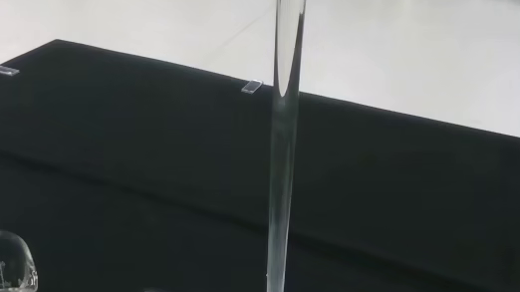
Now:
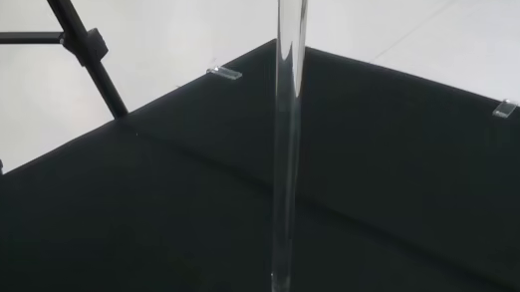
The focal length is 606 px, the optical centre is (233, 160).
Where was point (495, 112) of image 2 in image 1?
[243, 89]
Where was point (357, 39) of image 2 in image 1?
[175, 51]
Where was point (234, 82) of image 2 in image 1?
[10, 77]
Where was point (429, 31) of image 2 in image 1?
[241, 42]
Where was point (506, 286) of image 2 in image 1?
[228, 215]
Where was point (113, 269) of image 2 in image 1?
out of view
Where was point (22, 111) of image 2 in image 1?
out of view
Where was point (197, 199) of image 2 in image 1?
out of view
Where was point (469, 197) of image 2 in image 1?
[211, 155]
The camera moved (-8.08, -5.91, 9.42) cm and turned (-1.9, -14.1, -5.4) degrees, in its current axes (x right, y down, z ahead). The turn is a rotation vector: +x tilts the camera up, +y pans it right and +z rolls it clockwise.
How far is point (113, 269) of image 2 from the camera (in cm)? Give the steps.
Match in image 1: out of view, so can't triangulate
Depth by eye ≈ 49.3 cm
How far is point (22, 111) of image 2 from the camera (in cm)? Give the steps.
Match in image 1: out of view, so can't triangulate
Depth by eye ≈ 228.1 cm
